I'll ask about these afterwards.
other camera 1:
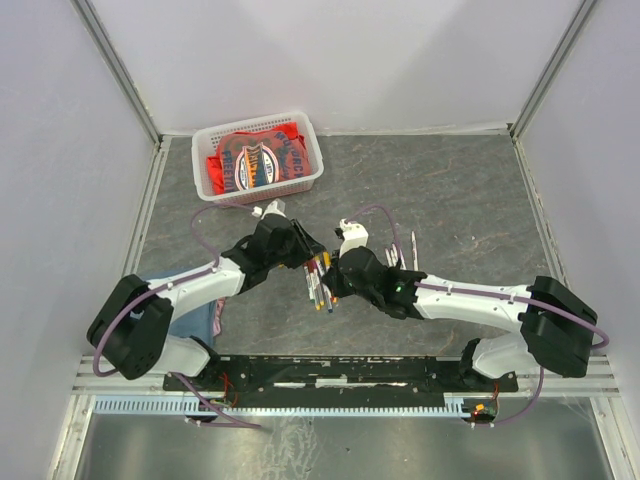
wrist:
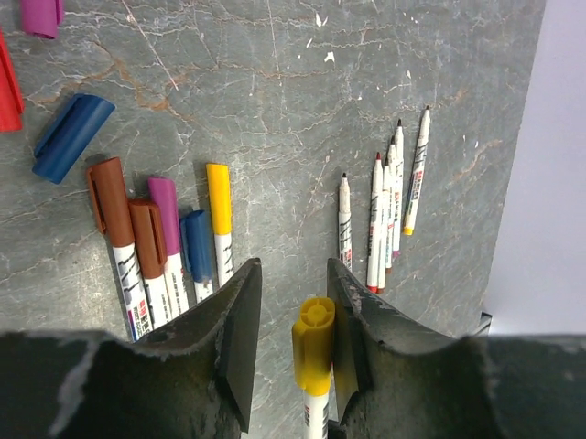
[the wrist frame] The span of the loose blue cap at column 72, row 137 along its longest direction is 40 mm.
